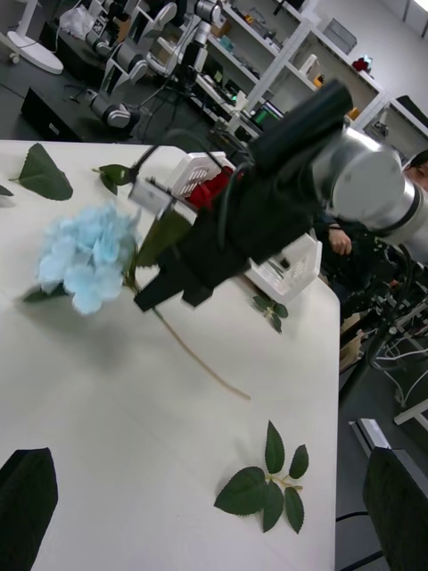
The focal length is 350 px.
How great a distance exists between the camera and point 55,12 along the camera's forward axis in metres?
3.77

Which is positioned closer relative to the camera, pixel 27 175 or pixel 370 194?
pixel 370 194

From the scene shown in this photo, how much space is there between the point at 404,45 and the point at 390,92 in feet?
1.88

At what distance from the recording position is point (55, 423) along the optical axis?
309 mm

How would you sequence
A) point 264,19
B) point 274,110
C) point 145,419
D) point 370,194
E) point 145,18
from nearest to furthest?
point 370,194
point 145,419
point 145,18
point 274,110
point 264,19

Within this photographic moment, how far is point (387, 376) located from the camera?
3157 millimetres

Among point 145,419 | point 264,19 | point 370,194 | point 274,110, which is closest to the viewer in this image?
point 370,194

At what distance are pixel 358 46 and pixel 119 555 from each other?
6180 millimetres

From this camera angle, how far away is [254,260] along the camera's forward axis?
33.1 centimetres

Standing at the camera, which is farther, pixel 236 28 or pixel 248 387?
pixel 236 28

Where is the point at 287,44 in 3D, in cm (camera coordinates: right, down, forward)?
(107.0, -343.0, 490.6)

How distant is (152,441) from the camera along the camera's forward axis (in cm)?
35.8

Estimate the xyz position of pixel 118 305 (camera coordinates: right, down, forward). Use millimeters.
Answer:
(-124, 26, 463)

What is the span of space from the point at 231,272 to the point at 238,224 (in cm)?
4.7

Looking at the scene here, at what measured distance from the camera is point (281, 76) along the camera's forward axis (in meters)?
5.04

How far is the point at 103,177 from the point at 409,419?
3.07m

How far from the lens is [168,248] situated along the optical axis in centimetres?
33.6

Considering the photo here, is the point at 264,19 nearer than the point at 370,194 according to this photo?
No

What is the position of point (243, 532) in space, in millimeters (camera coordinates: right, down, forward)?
(32, 251, 352)

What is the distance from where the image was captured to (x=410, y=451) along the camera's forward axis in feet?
8.08

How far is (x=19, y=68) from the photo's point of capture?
2683 millimetres

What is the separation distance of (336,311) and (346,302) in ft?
0.62

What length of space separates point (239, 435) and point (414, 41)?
6.07 meters
